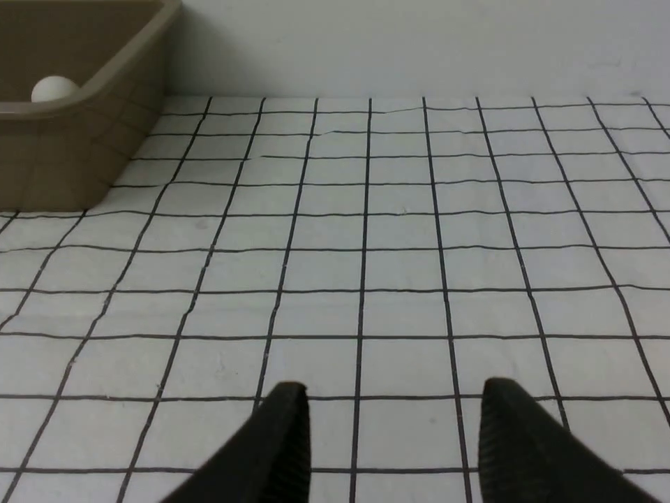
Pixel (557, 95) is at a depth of 57.1 cm.
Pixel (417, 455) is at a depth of 28.1 cm.
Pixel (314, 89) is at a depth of 58.6 cm.
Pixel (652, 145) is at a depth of 49.7 cm.
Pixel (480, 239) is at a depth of 40.8 cm.
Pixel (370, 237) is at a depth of 41.6 cm.
